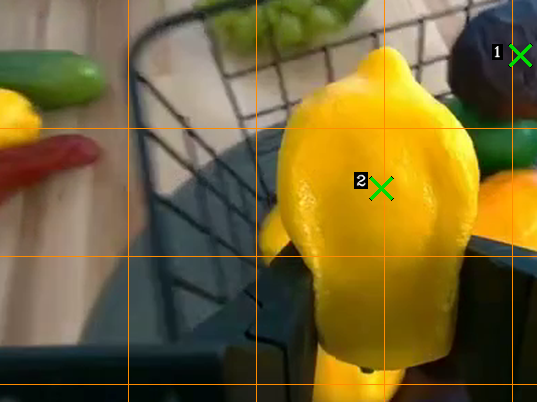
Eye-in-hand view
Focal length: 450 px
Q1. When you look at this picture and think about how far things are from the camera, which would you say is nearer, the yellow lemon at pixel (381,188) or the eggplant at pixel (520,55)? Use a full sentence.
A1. Checking the yellow lemon at pixel (381,188) against the eggplant at pixel (520,55), the one with less depth is the yellow lemon.

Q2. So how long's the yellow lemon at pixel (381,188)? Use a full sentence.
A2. At its longest, the yellow lemon at pixel (381,188) measures roughly 0.062 metres.

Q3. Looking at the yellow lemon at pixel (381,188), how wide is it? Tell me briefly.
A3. The yellow lemon at pixel (381,188) measures 0.039 metres across.

